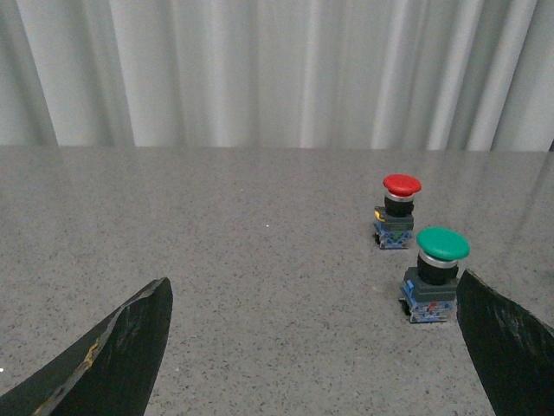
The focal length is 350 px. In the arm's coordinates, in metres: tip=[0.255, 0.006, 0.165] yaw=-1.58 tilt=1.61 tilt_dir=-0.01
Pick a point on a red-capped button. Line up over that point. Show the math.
Red-capped button: at (401, 185)
Where the gripper would land: below the picture
Error right in the picture ~ 0.119 m
Error up in the picture ~ 0.243 m
Picture right, in the arm's axes = (cos(yaw), sin(yaw)) = (cos(-1.58), sin(-1.58)) = (-0.009, -1.000)
Picture up, in the arm's axes = (-sin(yaw), cos(yaw)) = (1.000, -0.009)
Move = error right * picture right + error up * picture up = 0.119 * (-0.009, -1.000) + 0.243 * (1.000, -0.009) = (0.242, -0.121) m
New position = tip + move = (0.255, 0.006) + (0.242, -0.121) = (0.497, -0.115) m
Length of the move = sqrt(0.242**2 + (-0.121)**2) = 0.271 m
Lined up before moving (within 0.02 m)? 0.271 >= 0.02, so no
